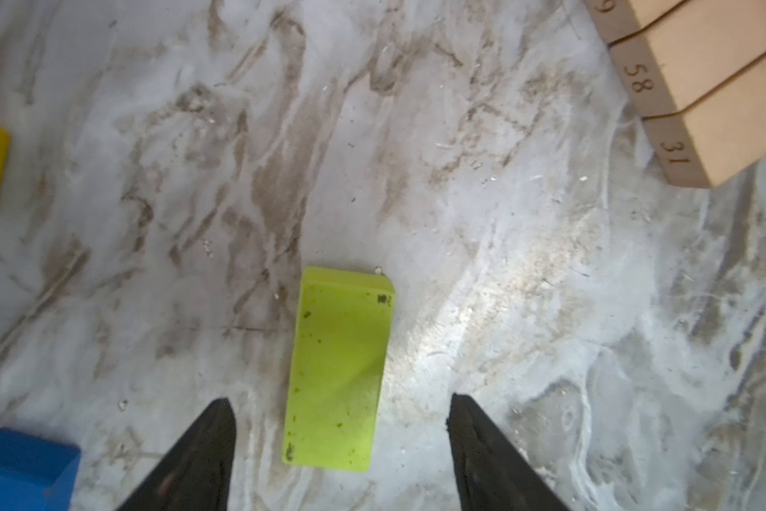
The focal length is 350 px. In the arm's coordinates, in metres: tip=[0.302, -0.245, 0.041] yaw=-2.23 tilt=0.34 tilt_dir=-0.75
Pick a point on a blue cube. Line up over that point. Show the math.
Blue cube: at (15, 476)
Going straight down, the gripper lands at: (339, 381)
Gap right in the image ≈ -0.106 m
Gap up in the image ≈ -0.030 m
Image right, in the arm's axes = (cos(yaw), sin(yaw)) = (cos(-2.23), sin(-2.23)) = (-0.612, -0.790)
Image up, in the arm's axes = (-sin(yaw), cos(yaw)) = (0.790, -0.612)
Move = gap right × image right + gap up × image up = -0.106 × (-0.612, -0.790) + (-0.030) × (0.790, -0.612) = (0.041, 0.102) m
Target = tip + move = (0.302, -0.245) + (0.041, 0.102) = (0.343, -0.143) m
Distance to move = √(0.041² + 0.102²) = 0.110 m
Lined up to begin with (within 0.02 m)? 0.110 ≥ 0.02, so no
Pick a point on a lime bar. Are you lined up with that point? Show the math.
Lime bar: at (345, 302)
Going straight down, the gripper lands at: (339, 381)
Gap right in the image ≈ 0.002 m
Gap up in the image ≈ 0.025 m
Image right, in the arm's axes = (cos(yaw), sin(yaw)) = (cos(-2.23), sin(-2.23)) = (-0.612, -0.790)
Image up, in the arm's axes = (-sin(yaw), cos(yaw)) = (0.790, -0.612)
Move = gap right × image right + gap up × image up = 0.002 × (-0.612, -0.790) + 0.025 × (0.790, -0.612) = (0.019, -0.017) m
Target = tip + move = (0.302, -0.245) + (0.019, -0.017) = (0.321, -0.262) m
Distance to move = √(0.019² + (-0.017)²) = 0.025 m
Lined up (within 0.02 m)? 0.025 ≥ 0.02, so no
